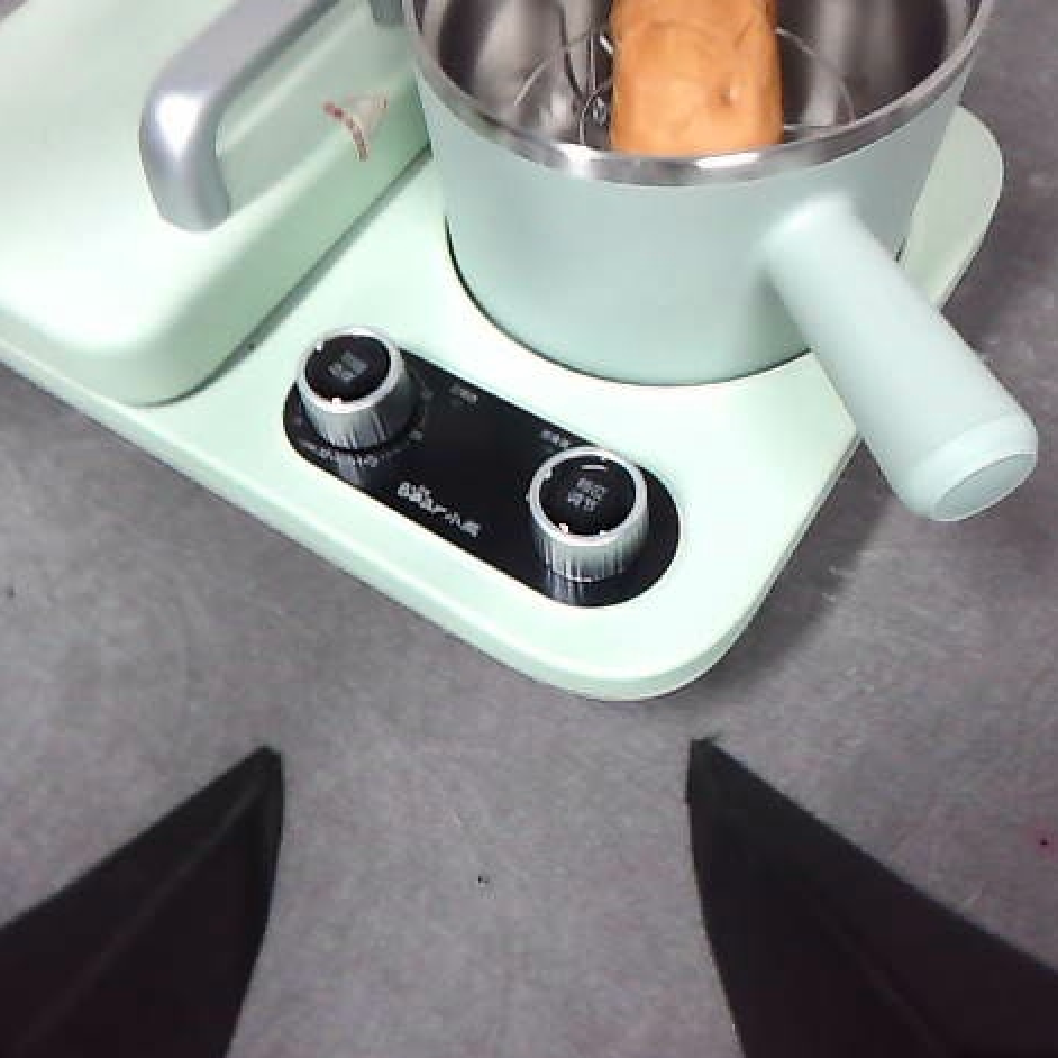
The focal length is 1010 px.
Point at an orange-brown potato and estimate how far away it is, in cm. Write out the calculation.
Location: (697, 75)
Edge pixels: (614, 78), (782, 78)
Apparent size = 782 - 614 = 168 px
Actual size ≈ 4.7 cm
Depth = focal length · actual size / apparent size = 1010 · 4.7 / 168 = 28.3 cm
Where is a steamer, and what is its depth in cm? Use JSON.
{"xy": [641, 227], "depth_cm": 26.2}
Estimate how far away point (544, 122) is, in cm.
34.8
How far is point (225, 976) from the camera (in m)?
0.103
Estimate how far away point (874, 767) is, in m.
0.309
